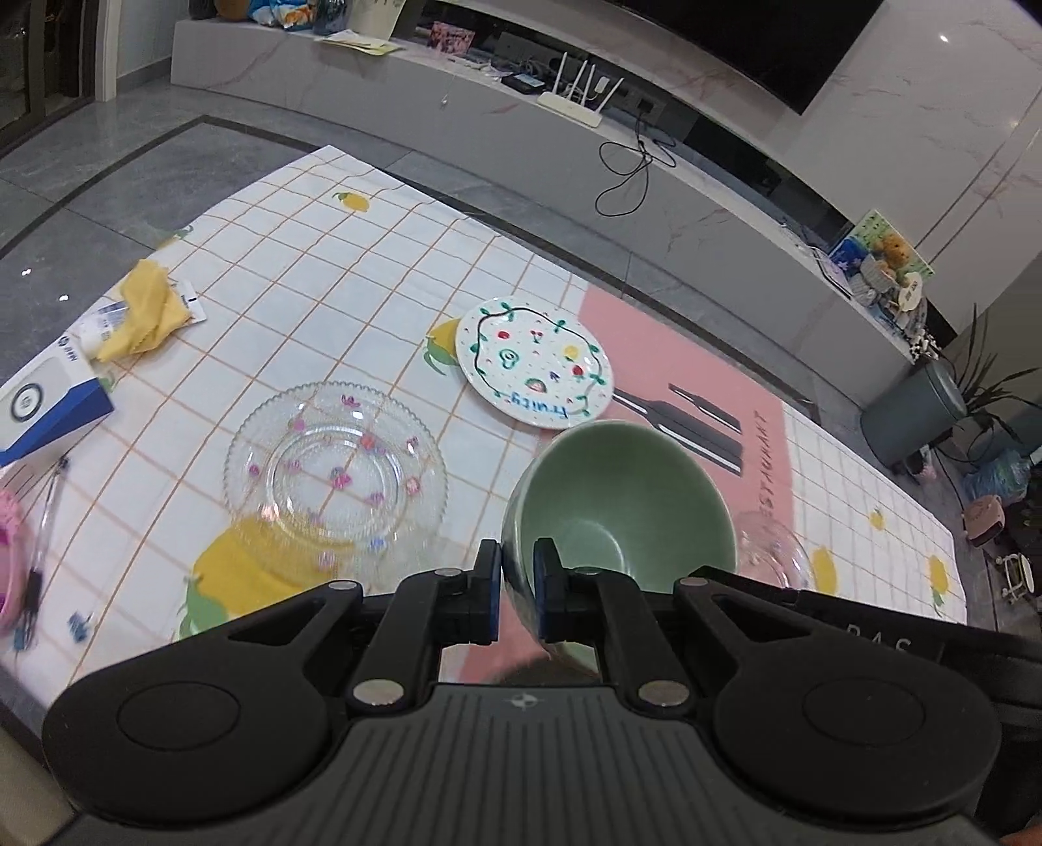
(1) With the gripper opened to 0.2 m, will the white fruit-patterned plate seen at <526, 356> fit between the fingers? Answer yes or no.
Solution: yes
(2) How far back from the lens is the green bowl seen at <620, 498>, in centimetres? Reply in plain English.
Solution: The green bowl seen at <620, 498> sits 19.8 cm from the camera.
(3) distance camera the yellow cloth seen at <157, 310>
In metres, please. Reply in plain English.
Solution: The range from the camera to the yellow cloth seen at <157, 310> is 0.282 m.
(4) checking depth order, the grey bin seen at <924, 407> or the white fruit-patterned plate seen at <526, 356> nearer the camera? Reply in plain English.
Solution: In the comparison between the grey bin seen at <924, 407> and the white fruit-patterned plate seen at <526, 356>, the closer to the camera is the white fruit-patterned plate.
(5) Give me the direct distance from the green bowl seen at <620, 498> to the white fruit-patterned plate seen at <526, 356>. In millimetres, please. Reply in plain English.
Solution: The real-world distance between the green bowl seen at <620, 498> and the white fruit-patterned plate seen at <526, 356> is approximately 244 mm.
